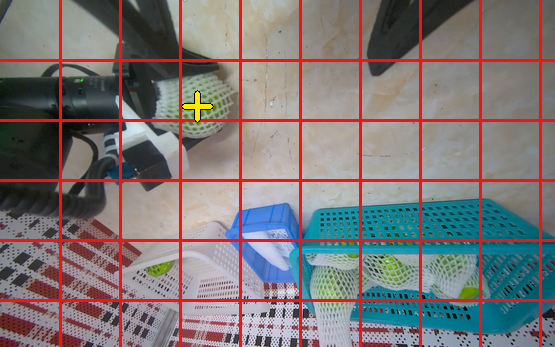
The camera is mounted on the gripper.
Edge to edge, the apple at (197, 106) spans 8.3 cm.
